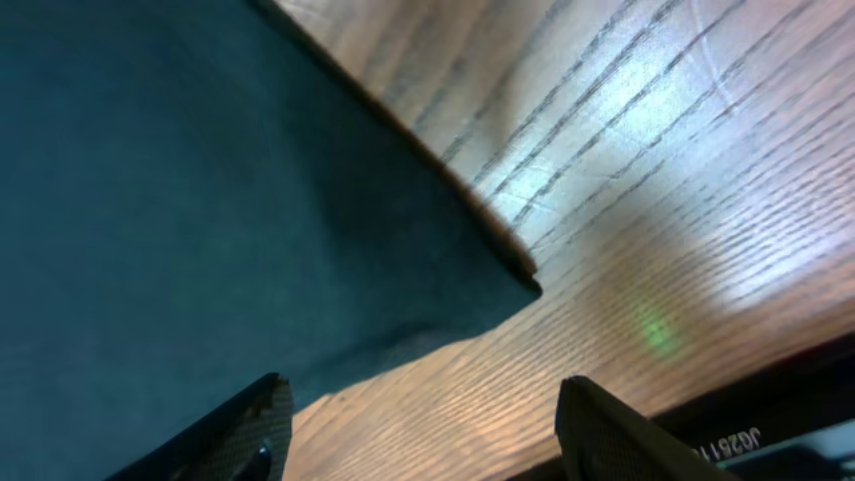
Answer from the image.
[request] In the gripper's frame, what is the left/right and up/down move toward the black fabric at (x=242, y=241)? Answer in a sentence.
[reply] In the plane normal to the approach direction, the tool must move to align with the black fabric at (x=242, y=241) by 2.3 inches to the left and 0.5 inches up.
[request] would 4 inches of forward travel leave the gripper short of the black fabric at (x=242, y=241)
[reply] no
